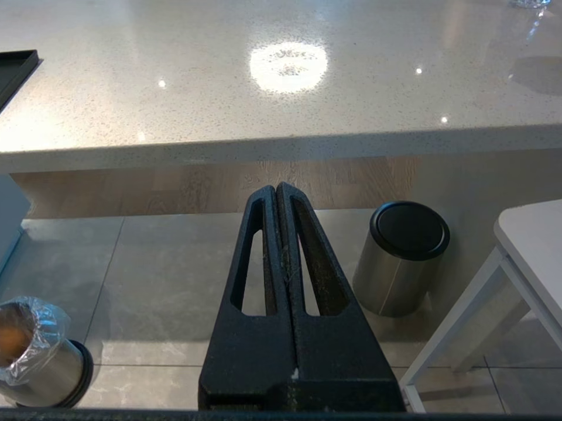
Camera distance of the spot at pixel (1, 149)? That's 0.461 metres.
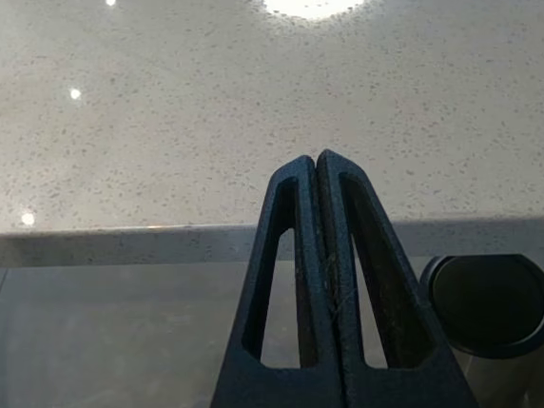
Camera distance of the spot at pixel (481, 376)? That's 0.895 metres.
